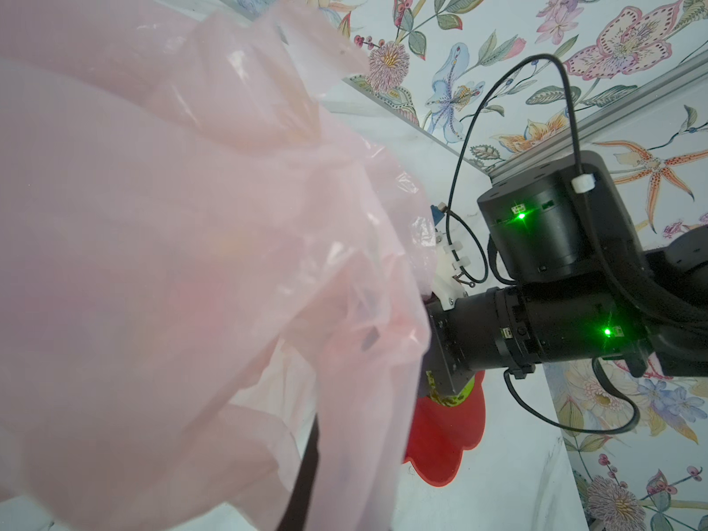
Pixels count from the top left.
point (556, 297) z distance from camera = 19.7 centimeters
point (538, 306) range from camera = 20.3 centimeters
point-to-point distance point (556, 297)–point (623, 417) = 63.1 centimeters
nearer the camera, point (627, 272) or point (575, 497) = point (627, 272)
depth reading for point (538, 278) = 19.1 centimeters
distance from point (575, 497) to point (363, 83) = 80.9 centimeters
